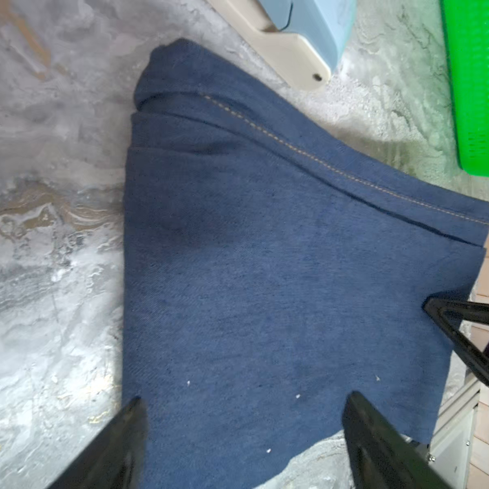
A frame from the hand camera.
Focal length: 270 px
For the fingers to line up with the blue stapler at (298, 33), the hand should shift 3 cm to the right.
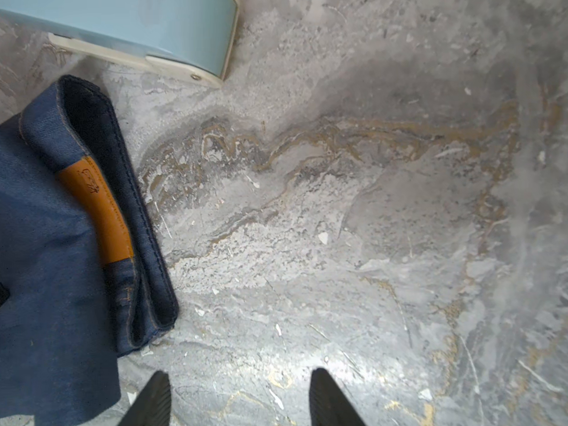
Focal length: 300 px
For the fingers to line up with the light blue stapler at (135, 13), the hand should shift 5 cm to the left.
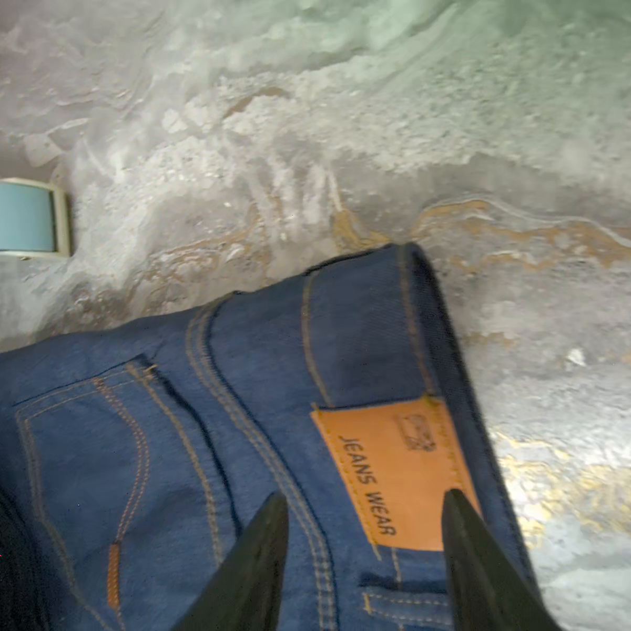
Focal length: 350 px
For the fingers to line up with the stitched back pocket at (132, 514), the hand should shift 13 cm to the left.
